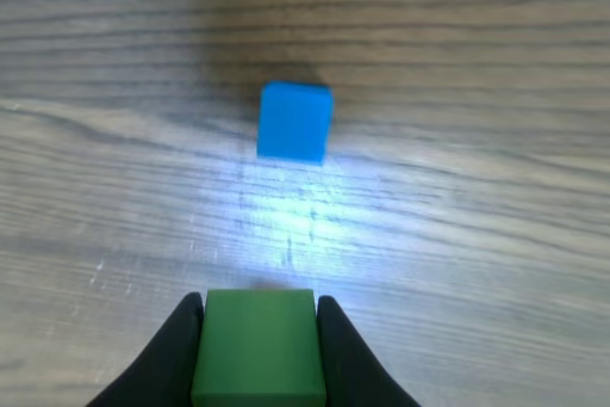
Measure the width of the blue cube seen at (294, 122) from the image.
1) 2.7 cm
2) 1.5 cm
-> 1
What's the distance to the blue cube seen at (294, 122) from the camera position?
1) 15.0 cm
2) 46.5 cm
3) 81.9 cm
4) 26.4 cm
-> 1
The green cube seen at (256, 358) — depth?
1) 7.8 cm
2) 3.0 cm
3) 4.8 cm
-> 1
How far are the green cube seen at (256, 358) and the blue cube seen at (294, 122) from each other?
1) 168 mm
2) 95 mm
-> 2
